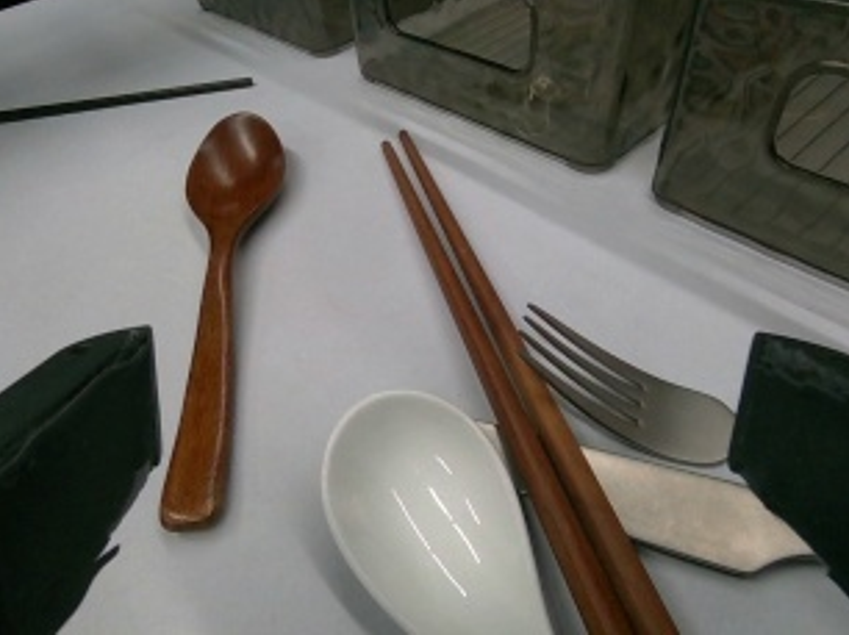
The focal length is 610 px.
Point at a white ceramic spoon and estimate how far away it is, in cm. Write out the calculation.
Pixel: (420, 503)
Endpoints: (338, 544), (516, 501)
Apparent size = sqrt((516 - 338)**2 + (544 - 501)**2) = 183 px
Physical size ~ 4.1 cm
Depth = focal length * physical size / apparent size = 610 * 4.1 / 183 = 13.7 cm
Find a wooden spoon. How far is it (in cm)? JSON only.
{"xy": [237, 164], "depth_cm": 24.0}
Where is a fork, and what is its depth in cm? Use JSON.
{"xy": [667, 420], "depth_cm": 15.7}
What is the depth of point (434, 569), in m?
0.127
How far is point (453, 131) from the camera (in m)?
0.268
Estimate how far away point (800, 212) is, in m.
0.179
